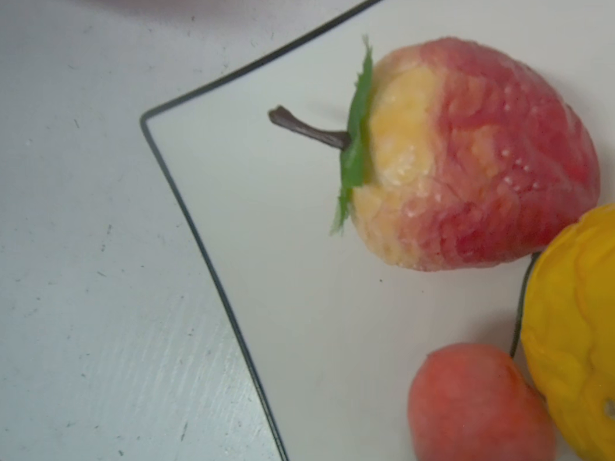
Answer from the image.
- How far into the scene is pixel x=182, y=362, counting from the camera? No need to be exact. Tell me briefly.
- The distance between the lens and pixel x=182, y=362 is 17 cm.
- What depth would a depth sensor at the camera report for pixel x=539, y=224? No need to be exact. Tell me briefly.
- Pixel x=539, y=224 is at a depth of 9 cm.
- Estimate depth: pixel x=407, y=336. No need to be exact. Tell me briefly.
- Seen from the camera, pixel x=407, y=336 lies at a depth of 13 cm.
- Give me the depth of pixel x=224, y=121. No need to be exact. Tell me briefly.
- The distance from the camera to pixel x=224, y=121 is 17 cm.
